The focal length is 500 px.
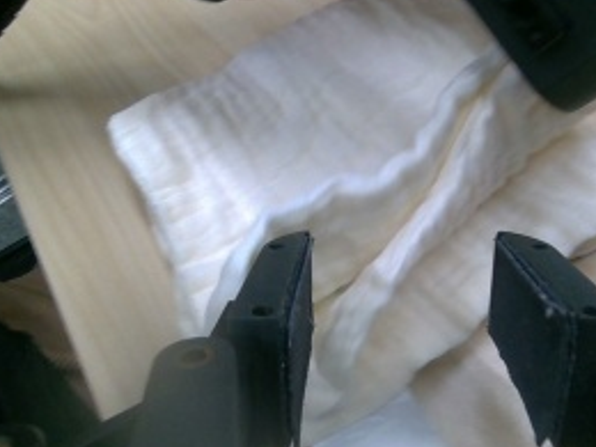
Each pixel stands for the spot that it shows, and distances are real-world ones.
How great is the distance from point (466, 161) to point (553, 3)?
5.1 cm

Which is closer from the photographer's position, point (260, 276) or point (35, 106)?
point (260, 276)

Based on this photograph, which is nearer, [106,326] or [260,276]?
[260,276]

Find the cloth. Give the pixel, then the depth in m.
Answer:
[333,138], 0.166 m

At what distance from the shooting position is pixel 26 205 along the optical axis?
21.5 centimetres

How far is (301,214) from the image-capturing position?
0.139 meters

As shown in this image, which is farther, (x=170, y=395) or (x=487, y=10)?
(x=487, y=10)

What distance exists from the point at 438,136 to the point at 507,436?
3.32 inches

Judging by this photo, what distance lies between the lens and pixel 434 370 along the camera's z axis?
12.9 cm

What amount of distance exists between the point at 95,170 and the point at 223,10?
4.14 inches

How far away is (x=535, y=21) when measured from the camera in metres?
0.100

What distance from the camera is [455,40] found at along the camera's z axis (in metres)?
0.169

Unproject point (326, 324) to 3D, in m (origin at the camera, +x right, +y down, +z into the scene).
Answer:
(0.008, 0.028, 0.136)

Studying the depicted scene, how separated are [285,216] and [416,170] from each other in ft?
0.134

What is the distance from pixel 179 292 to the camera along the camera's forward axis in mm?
164

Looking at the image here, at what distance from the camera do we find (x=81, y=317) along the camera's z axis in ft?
0.570

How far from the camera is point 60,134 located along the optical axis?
0.236 meters

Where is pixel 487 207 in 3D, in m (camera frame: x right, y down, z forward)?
(0.058, -0.005, 0.146)
